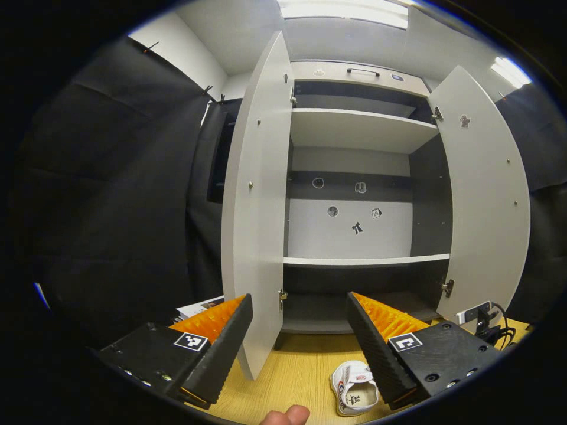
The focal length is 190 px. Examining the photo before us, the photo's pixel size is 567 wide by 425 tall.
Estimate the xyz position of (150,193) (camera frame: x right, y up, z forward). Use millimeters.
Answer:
(-572, 90, 660)

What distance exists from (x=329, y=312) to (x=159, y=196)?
82.2 centimetres

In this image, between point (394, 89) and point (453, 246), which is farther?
point (394, 89)

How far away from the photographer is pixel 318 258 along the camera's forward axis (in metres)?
0.660

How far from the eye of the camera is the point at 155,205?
26.80 inches

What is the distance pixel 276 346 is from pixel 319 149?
30.08 inches

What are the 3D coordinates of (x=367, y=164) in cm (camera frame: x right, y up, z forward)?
(31.6, 21.1, 64.6)

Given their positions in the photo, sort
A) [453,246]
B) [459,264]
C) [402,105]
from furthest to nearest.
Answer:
1. [402,105]
2. [453,246]
3. [459,264]

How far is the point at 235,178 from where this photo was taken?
0.545ft

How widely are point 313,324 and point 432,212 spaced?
0.519 metres

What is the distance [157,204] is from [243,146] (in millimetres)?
733

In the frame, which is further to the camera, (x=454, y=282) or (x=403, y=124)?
(x=403, y=124)

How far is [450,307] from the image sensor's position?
0.911 feet

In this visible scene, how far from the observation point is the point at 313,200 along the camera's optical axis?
2.207 ft

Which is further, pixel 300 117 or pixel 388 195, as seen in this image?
pixel 388 195

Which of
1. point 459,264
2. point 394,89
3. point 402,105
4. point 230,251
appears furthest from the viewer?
point 402,105

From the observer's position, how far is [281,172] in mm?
361

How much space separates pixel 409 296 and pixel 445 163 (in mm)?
506

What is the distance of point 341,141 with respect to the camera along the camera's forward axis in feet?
1.979

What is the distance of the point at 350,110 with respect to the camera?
0.425m

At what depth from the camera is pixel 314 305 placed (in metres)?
0.498

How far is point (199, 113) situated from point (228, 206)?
3.452 ft

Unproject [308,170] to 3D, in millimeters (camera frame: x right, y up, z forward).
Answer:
(91, 178, 680)
